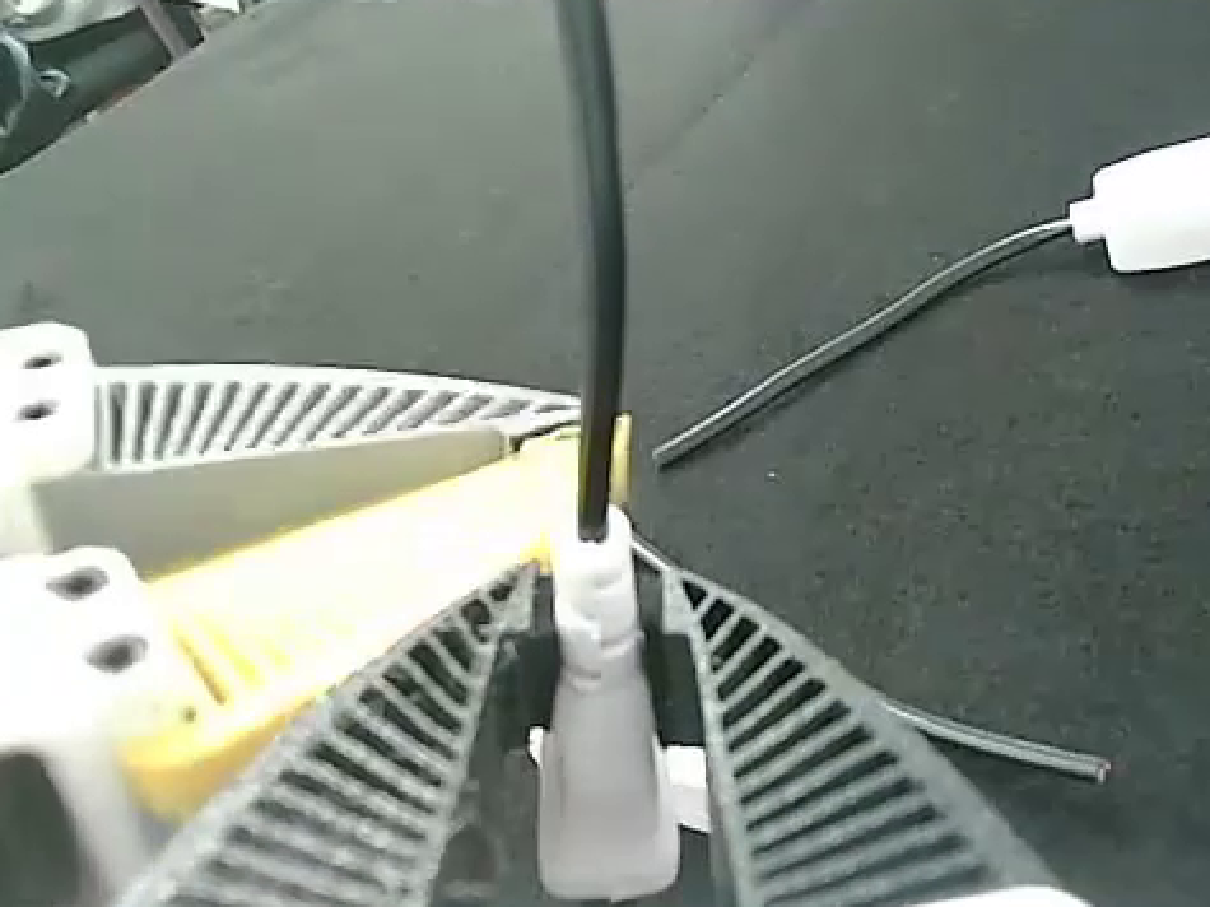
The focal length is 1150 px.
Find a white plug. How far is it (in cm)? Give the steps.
Position in the image: (1206, 199)
Edges: (1179, 143), (1208, 259)
Size in the image = √((1208 − 1179)² + (259 − 143)²) = 120 px
Real size ≈ 3.3 cm
Distance = focal length × real size / size in the image = 1150 × 3.3 / 120 = 31.6 cm
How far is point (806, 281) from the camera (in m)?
0.360
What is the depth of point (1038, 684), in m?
0.240
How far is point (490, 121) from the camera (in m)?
0.512
